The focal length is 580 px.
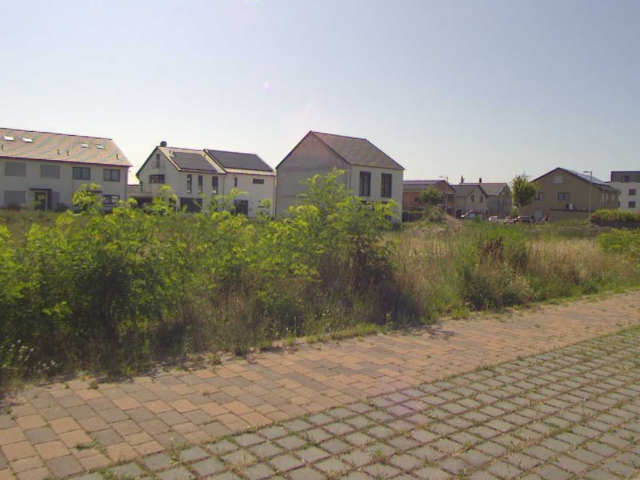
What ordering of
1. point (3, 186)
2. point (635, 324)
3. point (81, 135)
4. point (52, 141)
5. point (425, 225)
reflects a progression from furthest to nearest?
1. point (81, 135)
2. point (52, 141)
3. point (3, 186)
4. point (425, 225)
5. point (635, 324)

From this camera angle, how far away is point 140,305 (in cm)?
602

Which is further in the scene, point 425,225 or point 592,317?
point 425,225

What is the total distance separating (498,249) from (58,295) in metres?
7.16

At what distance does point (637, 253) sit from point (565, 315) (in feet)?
23.8

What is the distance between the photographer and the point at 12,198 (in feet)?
196

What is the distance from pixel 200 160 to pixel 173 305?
7108 cm

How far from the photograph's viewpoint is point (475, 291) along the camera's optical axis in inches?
342

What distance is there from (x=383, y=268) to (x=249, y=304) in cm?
201

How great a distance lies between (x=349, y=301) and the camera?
7417 mm

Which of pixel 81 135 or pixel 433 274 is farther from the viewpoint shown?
pixel 81 135

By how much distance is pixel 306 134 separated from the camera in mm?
61106

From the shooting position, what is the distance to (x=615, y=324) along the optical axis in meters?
7.73

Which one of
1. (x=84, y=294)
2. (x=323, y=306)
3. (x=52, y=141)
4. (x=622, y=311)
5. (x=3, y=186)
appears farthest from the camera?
(x=52, y=141)

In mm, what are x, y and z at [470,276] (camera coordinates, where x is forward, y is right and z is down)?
(8948, 2294, 530)

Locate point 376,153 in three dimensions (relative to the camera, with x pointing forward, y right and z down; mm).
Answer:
(61628, 6045, -8869)

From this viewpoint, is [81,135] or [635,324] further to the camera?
[81,135]

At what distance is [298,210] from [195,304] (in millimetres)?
2203

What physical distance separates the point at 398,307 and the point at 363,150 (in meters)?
54.8

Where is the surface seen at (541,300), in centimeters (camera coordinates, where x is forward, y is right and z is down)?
(920, 347, 91)

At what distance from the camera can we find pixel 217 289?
6.92 m

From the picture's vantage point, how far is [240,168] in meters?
77.5

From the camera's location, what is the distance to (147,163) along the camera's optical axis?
78.5m
